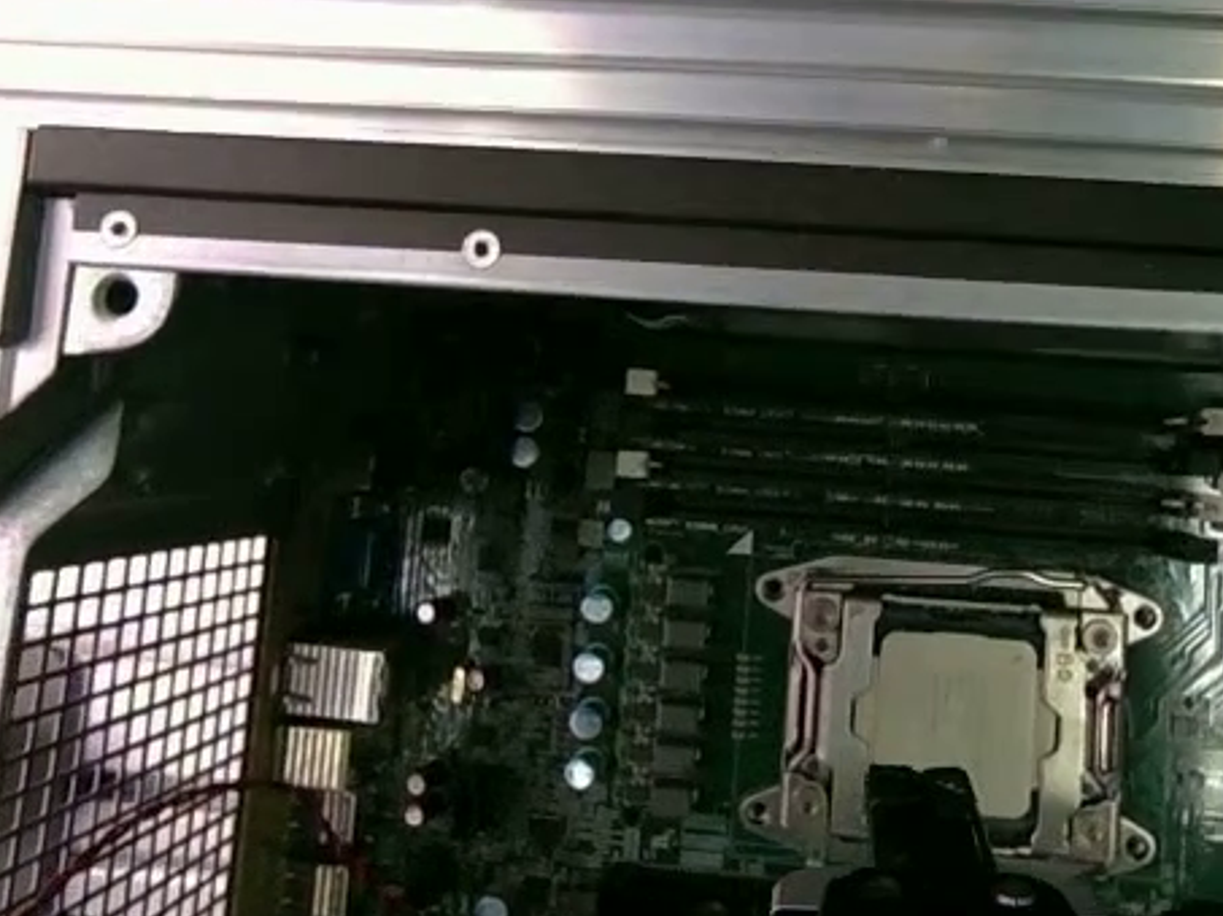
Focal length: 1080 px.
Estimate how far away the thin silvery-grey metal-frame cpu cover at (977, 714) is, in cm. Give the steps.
Physical size ≈ 8.2 cm
Opposite edges: (786, 710), (1121, 718)
Size in the image = √((1121 - 786)² + (718 - 710)²) = 335 px
Depth = focal length · physical size / size in the image = 1080 · 8.2 / 335 = 26.4 cm
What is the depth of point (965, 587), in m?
0.27
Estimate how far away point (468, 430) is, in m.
0.29
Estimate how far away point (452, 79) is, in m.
0.33
